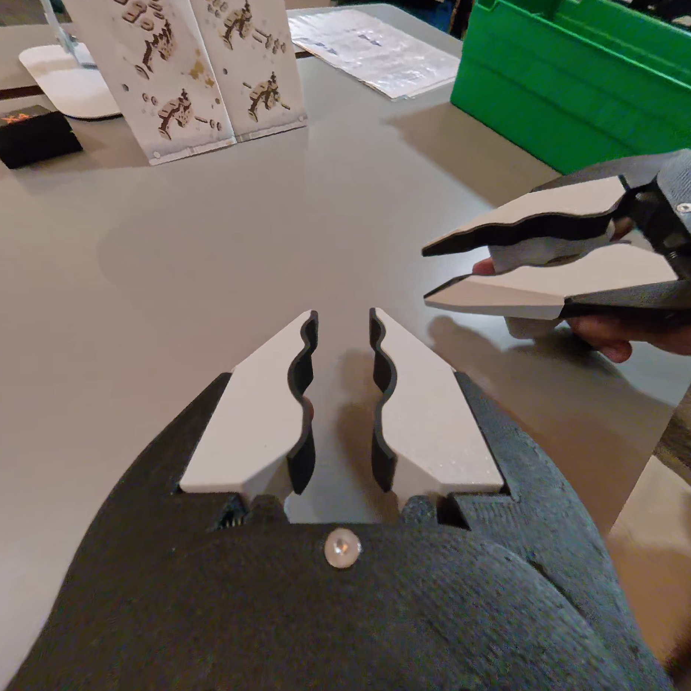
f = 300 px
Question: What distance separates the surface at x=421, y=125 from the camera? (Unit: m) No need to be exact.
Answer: Around 0.37 m.

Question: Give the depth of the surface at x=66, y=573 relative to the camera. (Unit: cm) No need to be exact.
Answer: About 13 cm from the camera.

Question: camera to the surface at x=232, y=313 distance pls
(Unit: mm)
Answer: 205 mm, roughly.

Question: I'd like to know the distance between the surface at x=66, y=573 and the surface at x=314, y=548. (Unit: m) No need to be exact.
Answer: It's about 0.15 m.

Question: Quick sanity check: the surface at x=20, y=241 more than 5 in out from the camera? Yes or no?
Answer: Yes

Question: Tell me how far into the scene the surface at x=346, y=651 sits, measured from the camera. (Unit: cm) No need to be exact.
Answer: Its depth is about 4 cm.

